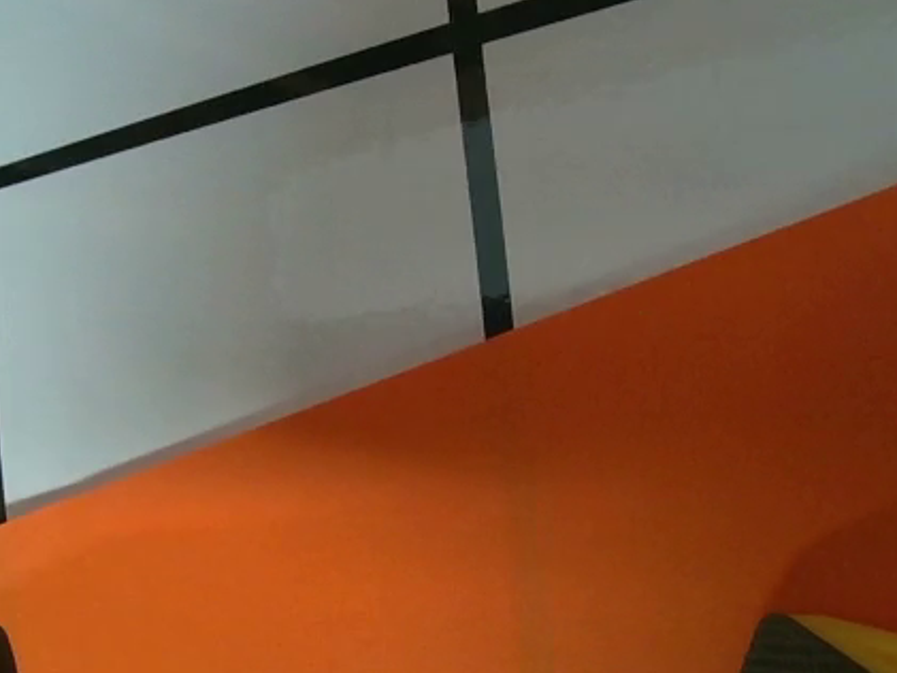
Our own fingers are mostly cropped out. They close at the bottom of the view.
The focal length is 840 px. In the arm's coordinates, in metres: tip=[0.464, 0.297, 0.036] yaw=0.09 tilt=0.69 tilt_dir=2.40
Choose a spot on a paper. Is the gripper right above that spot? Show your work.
Paper: at (535, 622)
Going straight down, the gripper lands at: (458, 618)
Error right in the image: about 0.011 m
Error up in the image: about 0.000 m
Image right, in the arm's axes = (cos(yaw), sin(yaw)) = (cos(0.09), sin(0.09)) = (0.996, 0.090)
Image up, in the arm's axes = (-sin(yaw), cos(yaw)) = (-0.090, 0.996)
Move = error right * image right + error up * image up = 0.011 * (0.996, 0.090) + 0.000 * (-0.090, 0.996) = (0.011, 0.001) m
Goal = tip + move = (0.464, 0.297) + (0.011, 0.001) = (0.475, 0.298) m
Length of the move = sqrt(0.011^2 + 0.001^2) = 0.011 m
Lined up (within 0.02 m)? 0.011 < 0.02, so yes
